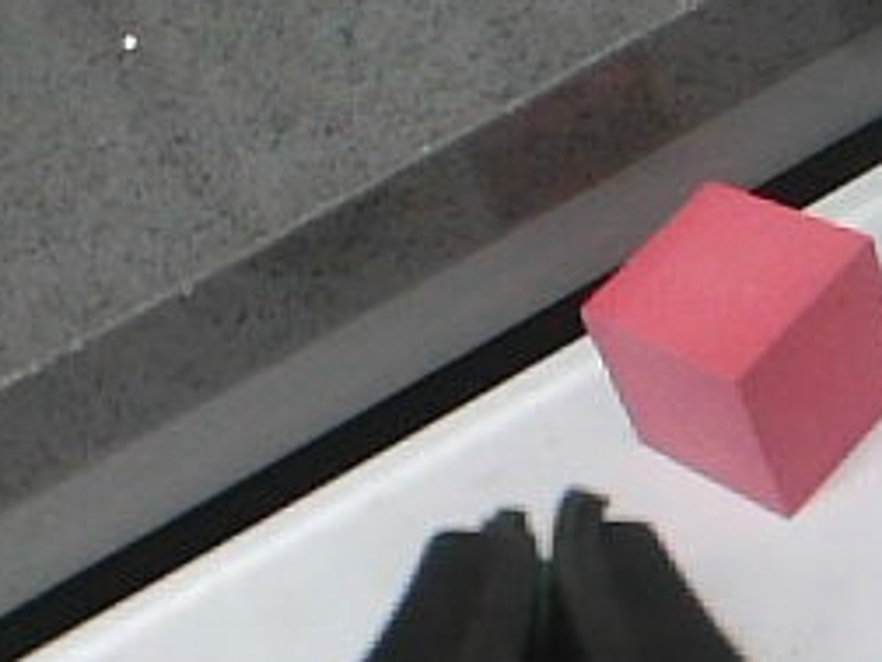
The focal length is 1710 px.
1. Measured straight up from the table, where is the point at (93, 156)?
9.3 cm
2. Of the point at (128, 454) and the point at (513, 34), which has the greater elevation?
the point at (513, 34)
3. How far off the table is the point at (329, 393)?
2.4 cm
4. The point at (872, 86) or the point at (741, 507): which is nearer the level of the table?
the point at (741, 507)
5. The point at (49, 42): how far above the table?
9.2 cm
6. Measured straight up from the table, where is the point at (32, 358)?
9.5 cm
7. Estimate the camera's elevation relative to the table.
37.7 cm
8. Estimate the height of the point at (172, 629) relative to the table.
0.0 cm
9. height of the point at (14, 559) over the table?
2.8 cm
